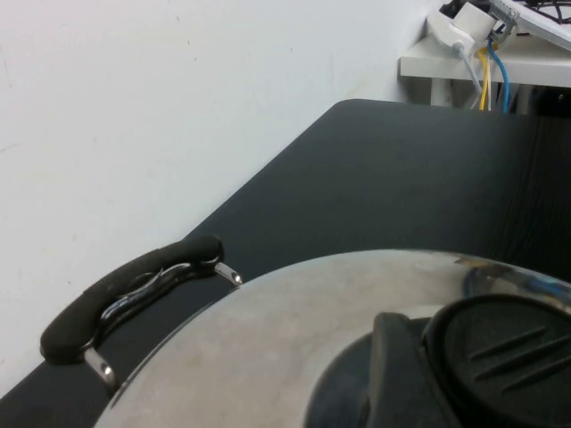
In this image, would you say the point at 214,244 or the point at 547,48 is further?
the point at 547,48

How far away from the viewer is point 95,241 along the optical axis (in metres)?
0.431

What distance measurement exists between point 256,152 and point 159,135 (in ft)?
0.450

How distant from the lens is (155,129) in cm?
45.4

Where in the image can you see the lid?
[285, 331]

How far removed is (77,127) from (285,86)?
0.259 m

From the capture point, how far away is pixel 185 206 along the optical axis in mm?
504

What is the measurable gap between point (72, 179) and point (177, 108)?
4.54 inches

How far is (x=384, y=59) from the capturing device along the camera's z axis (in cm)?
76.0

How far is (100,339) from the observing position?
222 mm

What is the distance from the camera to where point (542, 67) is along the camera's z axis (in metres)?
0.721

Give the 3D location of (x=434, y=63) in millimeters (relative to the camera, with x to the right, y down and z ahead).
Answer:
(220, -227, 780)

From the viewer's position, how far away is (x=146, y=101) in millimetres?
440

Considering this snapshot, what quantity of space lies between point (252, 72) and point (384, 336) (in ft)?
1.553

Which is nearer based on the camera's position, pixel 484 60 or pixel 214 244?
pixel 214 244

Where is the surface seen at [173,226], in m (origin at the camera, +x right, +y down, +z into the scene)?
(-0.100, 0.005, 0.498)

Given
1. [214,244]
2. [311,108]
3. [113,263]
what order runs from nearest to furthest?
[214,244] < [113,263] < [311,108]

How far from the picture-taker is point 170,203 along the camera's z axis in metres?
0.489
